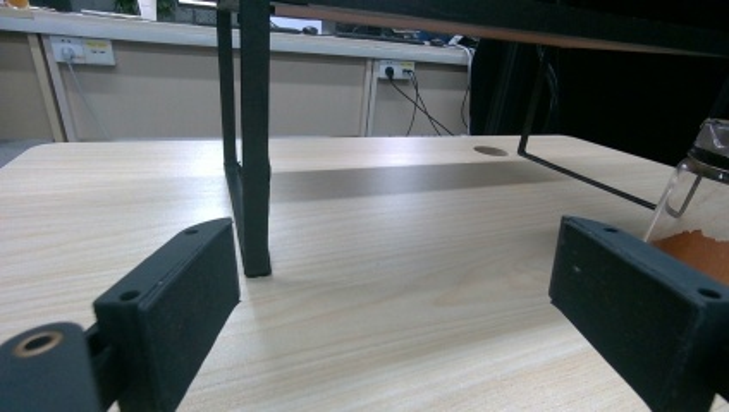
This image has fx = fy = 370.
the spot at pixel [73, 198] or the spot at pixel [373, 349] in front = The spot at pixel [373, 349].
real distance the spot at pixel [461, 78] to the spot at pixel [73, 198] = 161.8 cm.
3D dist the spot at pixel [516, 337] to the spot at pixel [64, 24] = 154.0 cm.
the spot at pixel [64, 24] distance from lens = 116.4 cm.
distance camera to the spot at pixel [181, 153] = 50.2 cm.
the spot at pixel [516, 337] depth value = 22.3 cm.
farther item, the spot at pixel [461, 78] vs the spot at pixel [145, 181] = The spot at pixel [461, 78].
